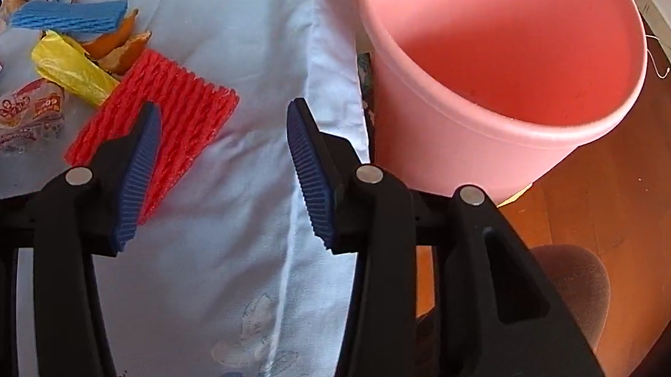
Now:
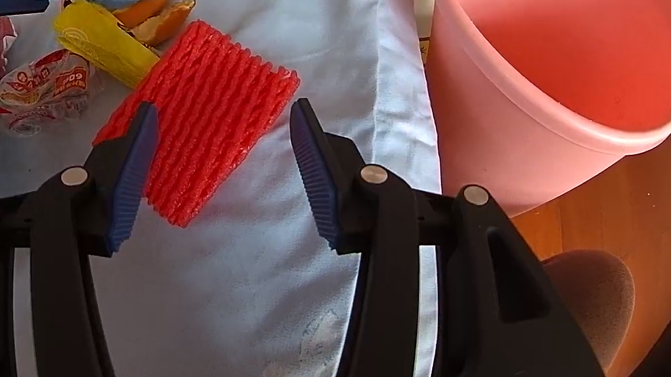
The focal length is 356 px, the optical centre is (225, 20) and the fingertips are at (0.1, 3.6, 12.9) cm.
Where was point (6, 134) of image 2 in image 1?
out of view
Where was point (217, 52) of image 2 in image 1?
[166, 75]
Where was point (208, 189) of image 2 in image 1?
[160, 192]
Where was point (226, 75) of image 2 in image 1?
[174, 95]
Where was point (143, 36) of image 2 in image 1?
[108, 64]
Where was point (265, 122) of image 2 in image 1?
[207, 134]
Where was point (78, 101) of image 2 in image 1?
[55, 123]
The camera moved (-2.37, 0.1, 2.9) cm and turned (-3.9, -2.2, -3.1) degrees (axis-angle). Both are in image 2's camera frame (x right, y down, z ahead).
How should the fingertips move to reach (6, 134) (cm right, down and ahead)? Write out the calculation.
Same point in image 1: out of view, so can't triangulate
Depth by eye ≈ 20.0 cm
Right of the camera ≈ -15.0 cm
Down from the camera ≈ 7.8 cm
From the fingertips = (right, down, depth) - fingertips = (-15.0, 7.8, 20.0) - (0.1, 3.6, 12.9) = (-15.1, 4.2, 7.1) cm
Between the fingers? no
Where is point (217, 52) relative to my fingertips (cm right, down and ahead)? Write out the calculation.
Same point in image 1: (166, 75)
Lens distortion: small
Corrected for the turn = (166, 75) rotated by (3.9, 2.2, 3.1) degrees = (178, 47)
Shift in x = 178 - 217 = -39 px
Pixels from centre = 178 - 225 = -47 px
Depth = (focal length · move right - pixels from centre · move ahead) / shift = (356 · (-2.37) - (-47) · 2.9) / (-39) = (-843.72 - (-136.3)) / (-39) = -707.42 / (-39) = 18.1 cm
Right of the camera = (x - centre x) · depth / focal length = (217 - 225) · 18.1 / 356 = -0.4 cm
Down from the camera = (y - centre y) · depth / focal length = (52 - 20) · 18.1 / 356 = 1.6 cm
From the fingertips = (right, down, depth) - fingertips = (-0.4, 1.6, 18.1) - (0.1, 3.6, 12.9) = (-0.5, -2.0, 5.2) cm
Between the fingers? no
